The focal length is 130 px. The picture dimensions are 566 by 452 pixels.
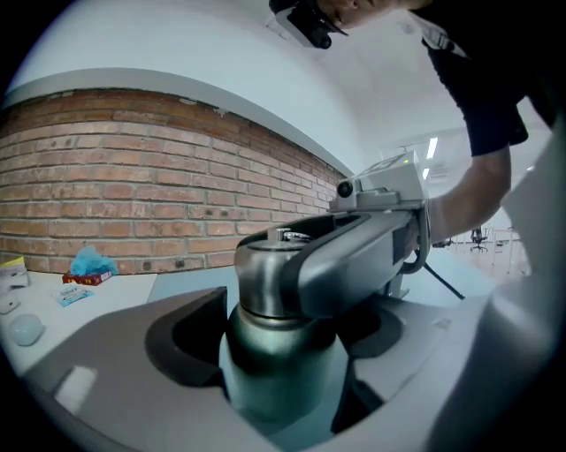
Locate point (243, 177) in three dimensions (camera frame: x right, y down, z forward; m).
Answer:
(-0.158, -0.208, 0.544)

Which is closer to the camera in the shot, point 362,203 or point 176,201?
point 362,203

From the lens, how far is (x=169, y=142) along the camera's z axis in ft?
1.132

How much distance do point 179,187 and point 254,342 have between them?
0.498 metres

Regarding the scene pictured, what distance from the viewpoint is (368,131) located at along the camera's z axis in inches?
59.89

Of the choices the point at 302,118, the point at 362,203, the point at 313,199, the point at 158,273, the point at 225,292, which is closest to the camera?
the point at 225,292

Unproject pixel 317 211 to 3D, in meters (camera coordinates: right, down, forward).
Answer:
(0.260, -0.102, 0.902)

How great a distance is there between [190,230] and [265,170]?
42.8 centimetres

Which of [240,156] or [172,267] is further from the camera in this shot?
[240,156]

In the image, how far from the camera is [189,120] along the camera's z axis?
381mm

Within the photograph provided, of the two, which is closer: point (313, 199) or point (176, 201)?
point (176, 201)

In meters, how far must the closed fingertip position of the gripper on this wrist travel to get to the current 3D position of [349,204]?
0.104

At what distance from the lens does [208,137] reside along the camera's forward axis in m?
0.438

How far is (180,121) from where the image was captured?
360mm

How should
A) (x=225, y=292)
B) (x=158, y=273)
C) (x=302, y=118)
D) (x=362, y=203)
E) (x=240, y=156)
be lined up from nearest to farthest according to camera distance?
(x=225, y=292)
(x=362, y=203)
(x=158, y=273)
(x=240, y=156)
(x=302, y=118)

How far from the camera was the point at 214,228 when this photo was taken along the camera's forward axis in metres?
0.461

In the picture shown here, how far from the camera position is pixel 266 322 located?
0.065m

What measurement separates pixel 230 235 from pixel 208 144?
37.4 centimetres

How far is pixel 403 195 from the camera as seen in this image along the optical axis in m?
0.088

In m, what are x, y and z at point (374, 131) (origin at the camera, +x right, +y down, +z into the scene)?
(1.367, -1.373, 1.465)

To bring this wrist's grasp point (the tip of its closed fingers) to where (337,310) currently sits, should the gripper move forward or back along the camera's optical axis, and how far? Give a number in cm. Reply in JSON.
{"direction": "back", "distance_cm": 6.8}

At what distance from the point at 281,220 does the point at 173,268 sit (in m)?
0.509

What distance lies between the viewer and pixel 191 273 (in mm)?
385

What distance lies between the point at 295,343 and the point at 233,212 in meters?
0.506

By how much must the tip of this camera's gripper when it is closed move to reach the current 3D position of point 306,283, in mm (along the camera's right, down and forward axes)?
(0, -35, -70)

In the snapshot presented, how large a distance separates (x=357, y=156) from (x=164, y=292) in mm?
1787

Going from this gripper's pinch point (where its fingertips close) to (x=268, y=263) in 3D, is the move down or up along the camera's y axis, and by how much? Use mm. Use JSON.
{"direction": "up", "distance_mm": 36}
